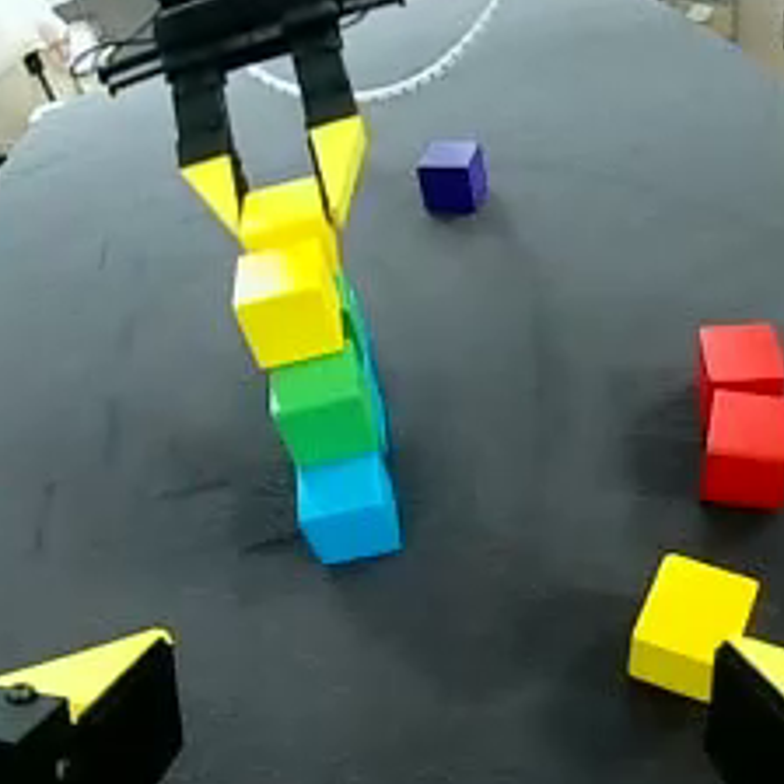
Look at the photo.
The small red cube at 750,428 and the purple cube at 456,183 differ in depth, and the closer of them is the small red cube.
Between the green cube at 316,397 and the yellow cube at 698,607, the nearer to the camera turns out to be the yellow cube.
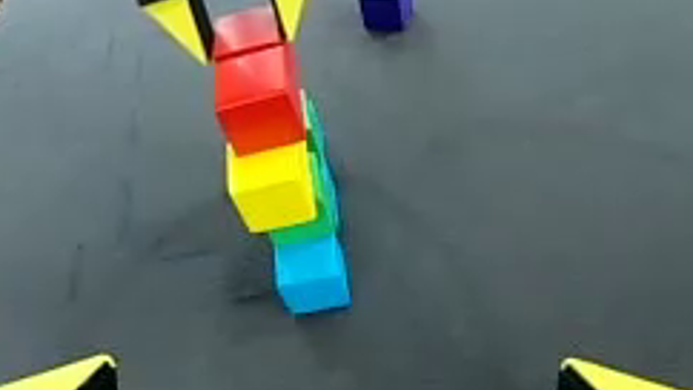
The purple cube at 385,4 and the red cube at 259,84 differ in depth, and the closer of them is the red cube.
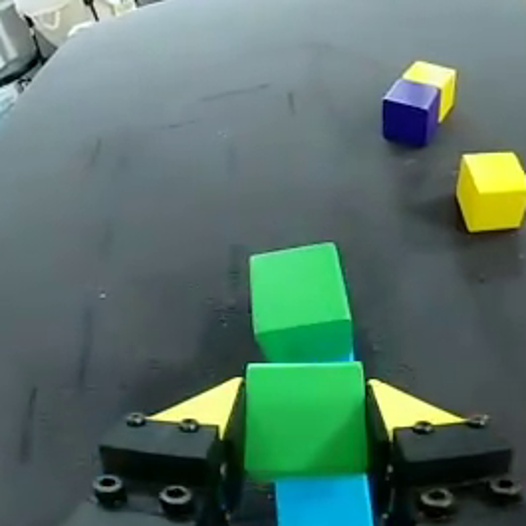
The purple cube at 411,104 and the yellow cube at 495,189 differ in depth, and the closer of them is the yellow cube.
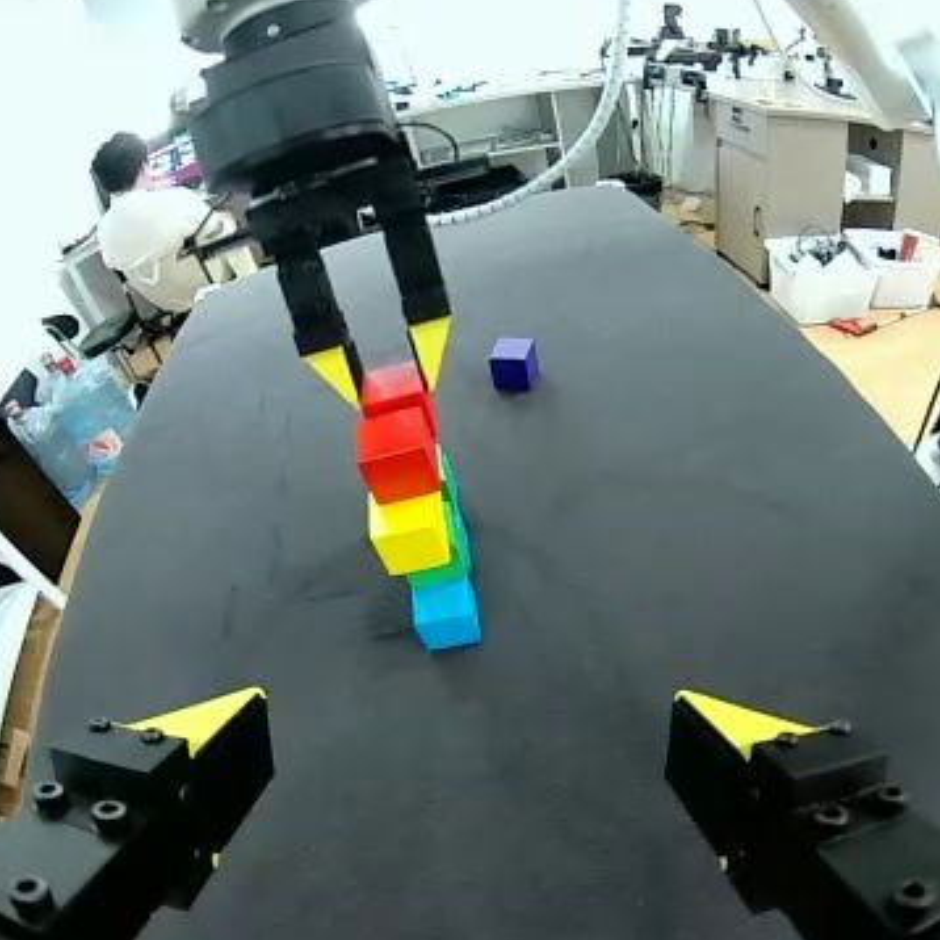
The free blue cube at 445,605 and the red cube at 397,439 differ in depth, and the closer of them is the red cube.
